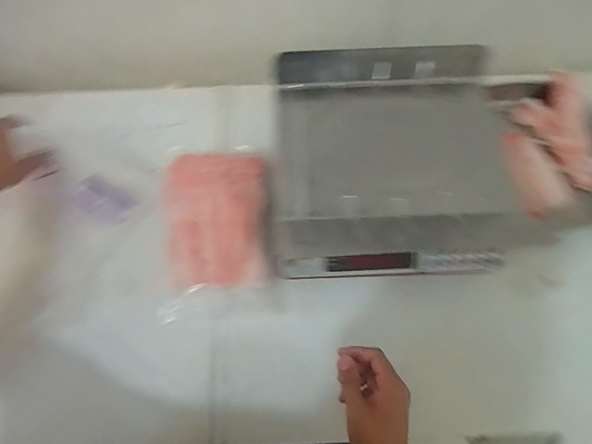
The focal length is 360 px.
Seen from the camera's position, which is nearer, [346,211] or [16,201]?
[346,211]

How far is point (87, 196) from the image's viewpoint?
24.52 inches

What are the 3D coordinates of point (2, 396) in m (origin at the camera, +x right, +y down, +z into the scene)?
(-0.411, 0.244, 0.495)

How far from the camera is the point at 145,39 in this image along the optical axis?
812 mm

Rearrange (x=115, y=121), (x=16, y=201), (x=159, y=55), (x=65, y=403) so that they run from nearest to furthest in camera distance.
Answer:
(x=65, y=403) → (x=16, y=201) → (x=115, y=121) → (x=159, y=55)

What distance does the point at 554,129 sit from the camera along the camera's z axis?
2.268 ft

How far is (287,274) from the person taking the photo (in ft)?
1.778

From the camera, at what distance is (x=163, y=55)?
2.823 ft

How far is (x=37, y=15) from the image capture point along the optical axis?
67.2 cm

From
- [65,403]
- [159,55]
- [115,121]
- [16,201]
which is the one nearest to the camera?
[65,403]

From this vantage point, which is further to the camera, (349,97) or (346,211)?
(349,97)

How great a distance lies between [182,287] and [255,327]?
0.415 ft

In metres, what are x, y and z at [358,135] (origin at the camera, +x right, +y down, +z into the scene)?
(0.097, -0.136, 0.568)

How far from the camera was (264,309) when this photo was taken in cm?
54.2

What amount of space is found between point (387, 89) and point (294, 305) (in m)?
0.380

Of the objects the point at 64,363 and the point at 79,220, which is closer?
the point at 64,363

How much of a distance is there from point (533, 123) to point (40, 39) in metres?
0.983

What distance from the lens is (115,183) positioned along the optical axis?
2.097ft

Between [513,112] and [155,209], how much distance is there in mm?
693

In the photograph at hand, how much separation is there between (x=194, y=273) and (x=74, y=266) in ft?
0.641

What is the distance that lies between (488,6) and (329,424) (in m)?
0.805

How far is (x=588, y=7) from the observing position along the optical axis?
27.70 inches

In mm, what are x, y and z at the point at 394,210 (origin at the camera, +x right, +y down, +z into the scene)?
(144, -17, 532)
